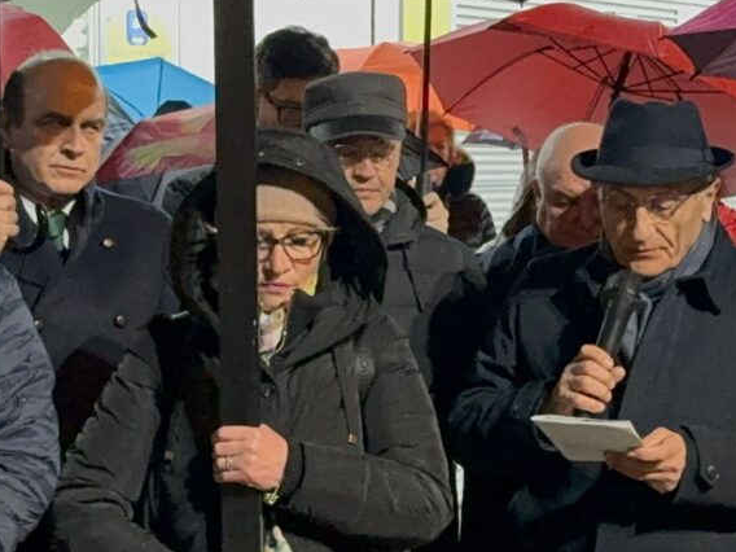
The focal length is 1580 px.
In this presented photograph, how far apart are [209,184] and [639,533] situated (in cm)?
115

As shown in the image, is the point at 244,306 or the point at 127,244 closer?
the point at 244,306

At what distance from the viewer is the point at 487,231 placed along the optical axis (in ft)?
23.4

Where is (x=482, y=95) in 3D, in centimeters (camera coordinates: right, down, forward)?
(49, -77, 671)

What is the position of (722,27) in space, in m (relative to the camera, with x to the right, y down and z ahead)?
(0.96, -0.67, 4.28)

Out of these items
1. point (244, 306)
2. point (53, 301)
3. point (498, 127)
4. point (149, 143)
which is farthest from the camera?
point (498, 127)

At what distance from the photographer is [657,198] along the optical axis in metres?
3.38

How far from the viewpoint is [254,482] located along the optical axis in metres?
2.70

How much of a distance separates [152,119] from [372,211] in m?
2.13

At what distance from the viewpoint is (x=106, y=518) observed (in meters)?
2.94

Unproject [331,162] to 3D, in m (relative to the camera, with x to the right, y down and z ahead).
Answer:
(-0.07, -0.23, 3.16)

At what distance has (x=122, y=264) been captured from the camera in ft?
12.6

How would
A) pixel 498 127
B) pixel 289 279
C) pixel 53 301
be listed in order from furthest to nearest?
pixel 498 127
pixel 53 301
pixel 289 279

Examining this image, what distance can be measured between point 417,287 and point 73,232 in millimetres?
872

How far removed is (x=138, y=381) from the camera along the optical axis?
302 cm

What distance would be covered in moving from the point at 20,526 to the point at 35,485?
0.28ft

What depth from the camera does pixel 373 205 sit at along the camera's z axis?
4061 mm

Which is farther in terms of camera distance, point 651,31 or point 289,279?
point 651,31

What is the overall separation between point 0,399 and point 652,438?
1.29 m

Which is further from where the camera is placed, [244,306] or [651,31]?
[651,31]

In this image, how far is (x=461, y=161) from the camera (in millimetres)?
6872

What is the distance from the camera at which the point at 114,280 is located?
3816 mm

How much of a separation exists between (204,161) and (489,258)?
100cm
